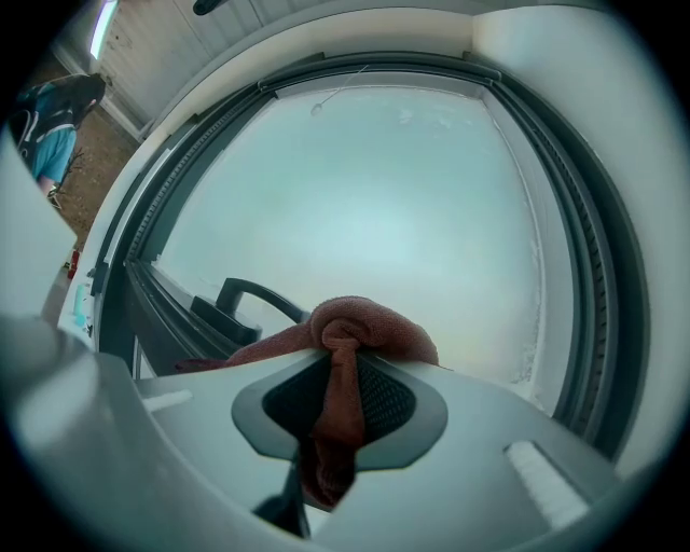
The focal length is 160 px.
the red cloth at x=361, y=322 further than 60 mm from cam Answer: yes
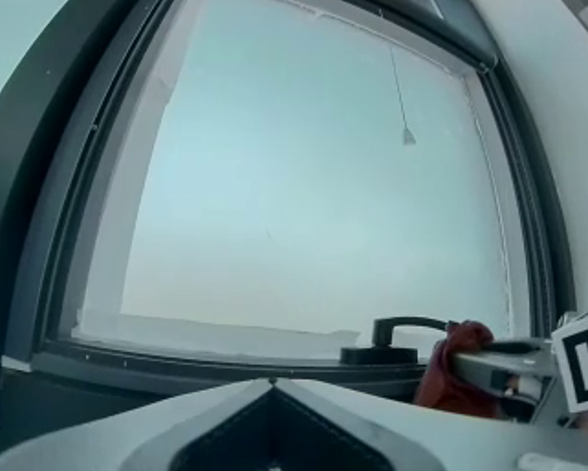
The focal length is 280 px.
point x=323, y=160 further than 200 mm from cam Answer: yes
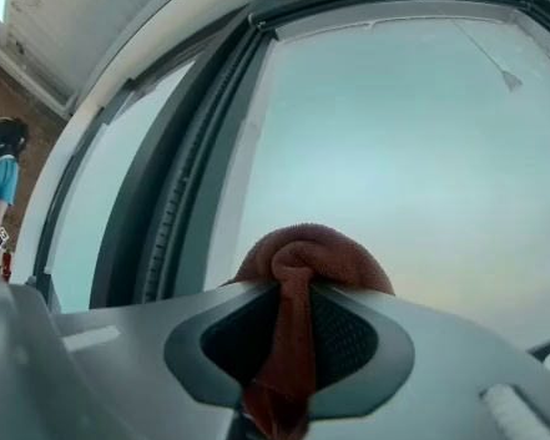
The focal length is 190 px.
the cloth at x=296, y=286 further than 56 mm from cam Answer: yes
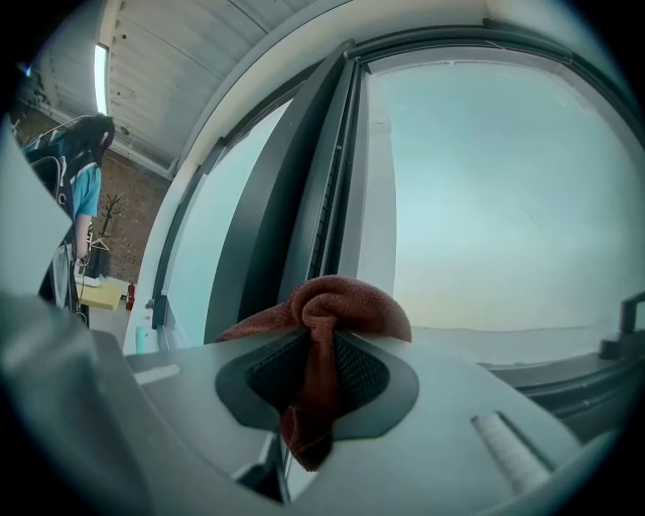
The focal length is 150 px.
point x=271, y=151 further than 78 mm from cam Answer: yes
